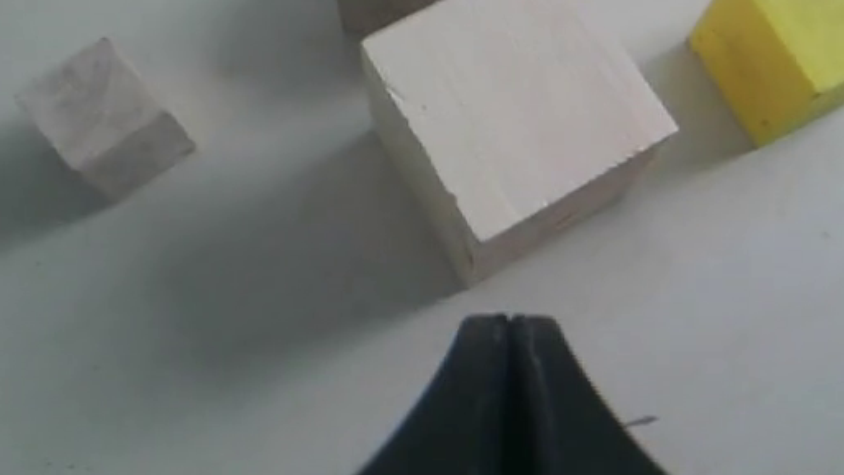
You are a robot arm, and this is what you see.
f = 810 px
[INFO] the pale wood cube near (92, 107) length estimate: 5.2cm
[INFO] depth at the yellow cube near (816, 17): 31.4cm
[INFO] the pale wood cube near (92, 107) distance from viewpoint: 29.5cm
